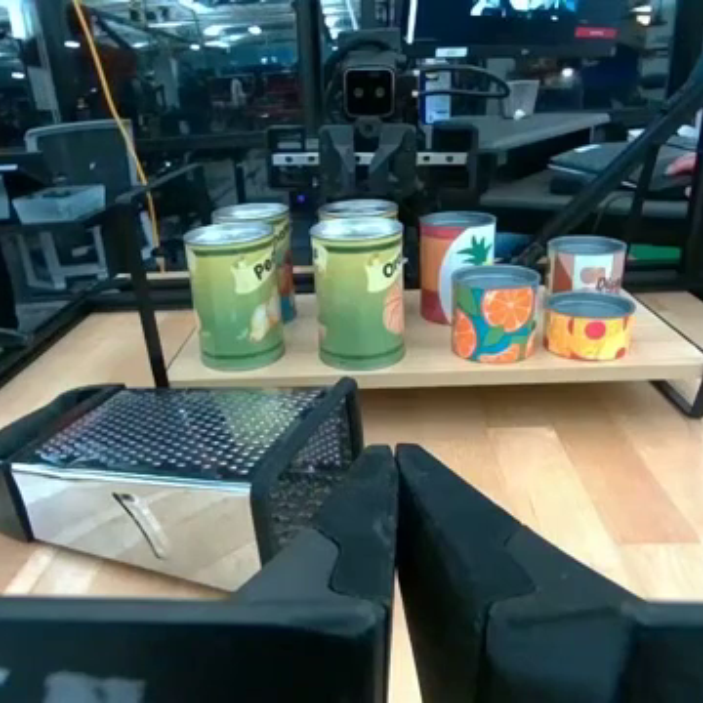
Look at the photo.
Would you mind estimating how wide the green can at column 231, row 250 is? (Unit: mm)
About 59 mm across.
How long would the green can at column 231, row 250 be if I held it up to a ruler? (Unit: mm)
I'd put the green can at column 231, row 250 at 106 mm.
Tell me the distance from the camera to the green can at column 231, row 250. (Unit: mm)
437 mm from the camera.
